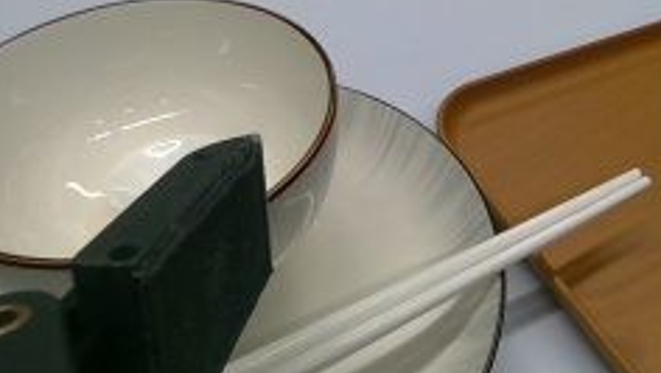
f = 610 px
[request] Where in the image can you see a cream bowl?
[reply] x=116, y=116
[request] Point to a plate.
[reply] x=399, y=220
